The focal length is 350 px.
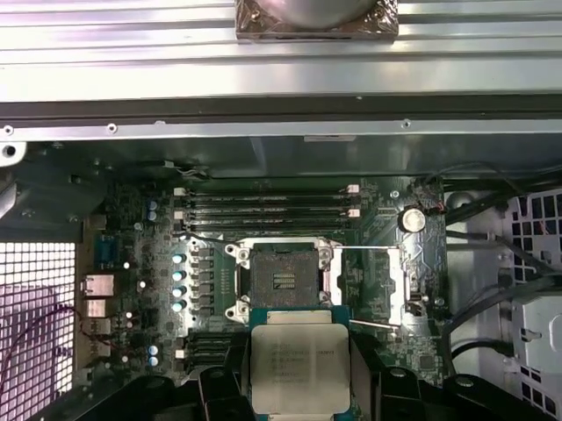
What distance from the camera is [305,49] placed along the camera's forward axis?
1.110 ft

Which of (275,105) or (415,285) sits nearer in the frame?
(275,105)

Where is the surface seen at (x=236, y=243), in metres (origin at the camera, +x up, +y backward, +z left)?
(-0.025, -0.303, 0.037)

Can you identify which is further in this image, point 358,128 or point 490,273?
point 490,273

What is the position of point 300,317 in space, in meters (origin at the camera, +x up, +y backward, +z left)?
(-0.046, -0.156, -0.010)

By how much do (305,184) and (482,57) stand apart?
214 mm

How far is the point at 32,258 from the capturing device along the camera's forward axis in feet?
0.738

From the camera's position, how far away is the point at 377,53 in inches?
13.18

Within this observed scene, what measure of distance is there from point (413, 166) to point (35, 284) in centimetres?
28.5

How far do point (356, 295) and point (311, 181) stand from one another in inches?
4.21

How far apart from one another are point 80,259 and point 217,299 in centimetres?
11.5

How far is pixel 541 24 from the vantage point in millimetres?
331

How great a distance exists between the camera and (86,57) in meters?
0.338

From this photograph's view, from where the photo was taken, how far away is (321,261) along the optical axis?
301 mm

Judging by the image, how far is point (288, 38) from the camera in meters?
0.341

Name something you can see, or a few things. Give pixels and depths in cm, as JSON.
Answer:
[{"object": "cpu cover", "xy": [370, 253], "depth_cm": 30.5}]

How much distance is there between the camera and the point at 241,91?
335 millimetres

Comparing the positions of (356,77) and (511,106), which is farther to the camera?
(356,77)
